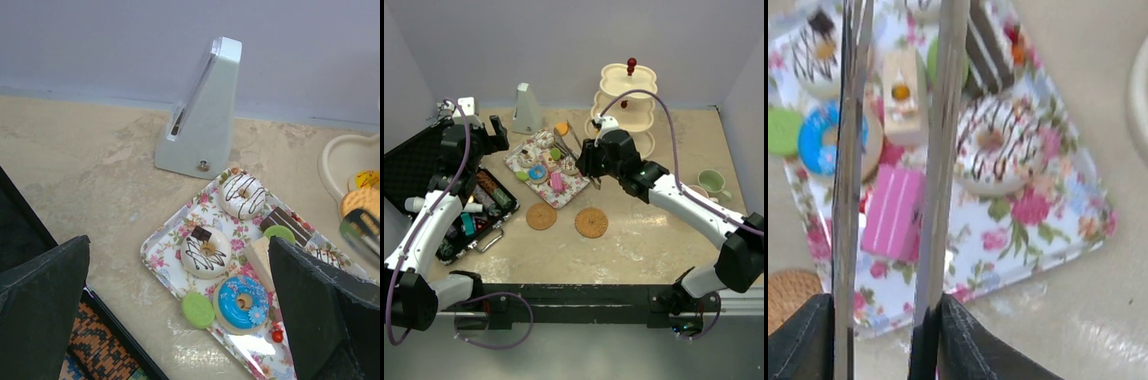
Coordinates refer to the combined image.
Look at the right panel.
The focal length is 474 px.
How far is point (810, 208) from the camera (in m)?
0.387
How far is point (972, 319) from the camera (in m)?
0.119
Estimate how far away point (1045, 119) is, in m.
0.343
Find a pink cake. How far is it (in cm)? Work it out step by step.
Pixel: (892, 208)
Edges: (887, 260), (900, 166)
Apparent span = sqrt((900 - 887)^2 + (260 - 166)^2) = 95 px
Actual span: about 6.9 cm
Depth = focal length * actual span / apparent span = 474 * 6.9 / 95 = 34.4 cm
